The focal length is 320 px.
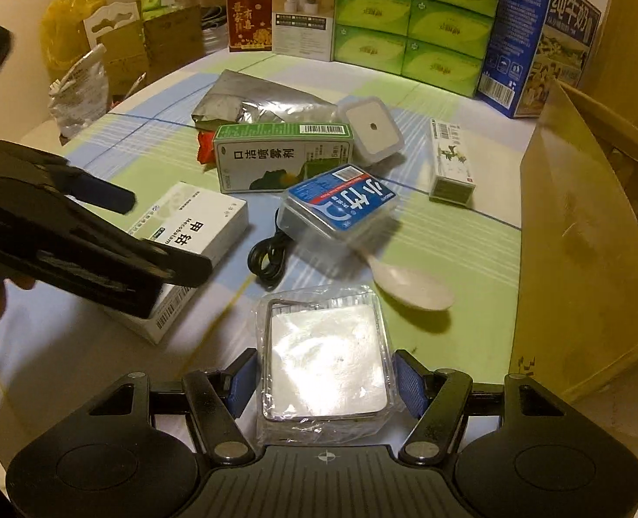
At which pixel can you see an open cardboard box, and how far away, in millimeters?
(589, 237), 121 millimeters

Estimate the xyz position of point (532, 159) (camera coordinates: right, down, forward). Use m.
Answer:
(0.225, -0.110, 0.282)

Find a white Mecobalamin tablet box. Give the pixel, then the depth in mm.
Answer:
(196, 234), 207 mm

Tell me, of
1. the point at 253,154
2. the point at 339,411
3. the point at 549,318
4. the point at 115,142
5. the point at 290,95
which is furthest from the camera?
the point at 115,142

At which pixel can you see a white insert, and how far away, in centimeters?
(324,351), 12.7 centimeters

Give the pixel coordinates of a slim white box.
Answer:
(450,163)

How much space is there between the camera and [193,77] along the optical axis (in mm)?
472

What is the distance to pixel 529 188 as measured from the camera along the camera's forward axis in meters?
0.269

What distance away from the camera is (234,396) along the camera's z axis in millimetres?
96

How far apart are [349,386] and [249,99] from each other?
0.297 m

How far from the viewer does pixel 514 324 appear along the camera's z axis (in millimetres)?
200

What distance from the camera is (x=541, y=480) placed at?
0.125ft

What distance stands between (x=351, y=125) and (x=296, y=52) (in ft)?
1.251

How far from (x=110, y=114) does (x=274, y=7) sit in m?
0.347

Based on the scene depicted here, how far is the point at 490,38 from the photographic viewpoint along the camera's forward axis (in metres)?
0.365

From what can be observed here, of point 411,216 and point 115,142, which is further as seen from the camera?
point 115,142

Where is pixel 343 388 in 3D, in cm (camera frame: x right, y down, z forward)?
(0.9, 4.9, 11.7)

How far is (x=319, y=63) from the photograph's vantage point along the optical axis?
20.09 inches

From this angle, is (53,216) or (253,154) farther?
(253,154)

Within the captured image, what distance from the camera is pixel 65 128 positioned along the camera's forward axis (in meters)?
0.804

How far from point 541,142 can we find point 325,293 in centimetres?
27.9
